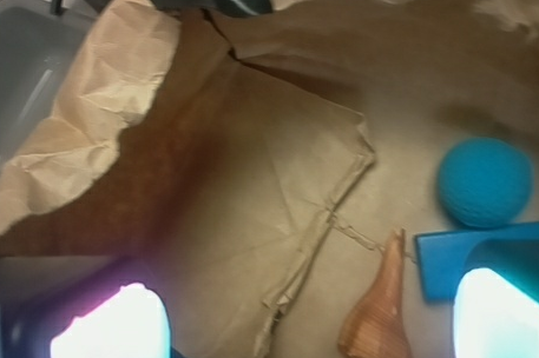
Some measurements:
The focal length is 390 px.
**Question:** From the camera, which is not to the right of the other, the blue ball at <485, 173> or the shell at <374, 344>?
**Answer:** The shell.

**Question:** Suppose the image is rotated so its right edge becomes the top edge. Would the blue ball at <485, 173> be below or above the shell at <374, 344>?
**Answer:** Above.

